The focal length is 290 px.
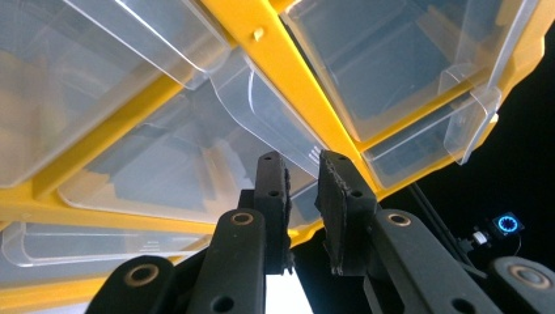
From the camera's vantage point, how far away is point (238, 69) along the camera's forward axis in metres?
0.07

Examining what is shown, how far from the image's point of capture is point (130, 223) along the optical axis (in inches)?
4.77

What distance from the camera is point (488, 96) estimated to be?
0.16 m

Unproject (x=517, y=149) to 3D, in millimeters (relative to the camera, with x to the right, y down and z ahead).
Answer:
(1337, -41, 1569)

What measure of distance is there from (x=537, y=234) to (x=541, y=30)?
1.75 metres

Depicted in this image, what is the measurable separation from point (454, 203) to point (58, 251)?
72.90 inches

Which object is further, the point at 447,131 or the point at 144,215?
the point at 447,131

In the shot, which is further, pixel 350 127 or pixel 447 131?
pixel 447 131

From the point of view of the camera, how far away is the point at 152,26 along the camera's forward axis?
0.06m

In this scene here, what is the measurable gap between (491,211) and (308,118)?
72.27 inches

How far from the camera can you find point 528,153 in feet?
5.05

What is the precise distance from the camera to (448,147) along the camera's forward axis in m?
0.25

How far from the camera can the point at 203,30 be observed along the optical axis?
0.209 feet

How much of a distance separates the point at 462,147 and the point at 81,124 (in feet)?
0.83

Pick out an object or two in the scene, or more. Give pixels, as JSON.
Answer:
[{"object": "drawer", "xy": [275, 123]}]

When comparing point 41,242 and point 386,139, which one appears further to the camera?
point 386,139

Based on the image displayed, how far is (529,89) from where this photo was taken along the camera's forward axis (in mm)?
1632

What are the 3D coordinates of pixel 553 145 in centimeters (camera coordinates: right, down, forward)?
(145.1, -6.0, 148.8)
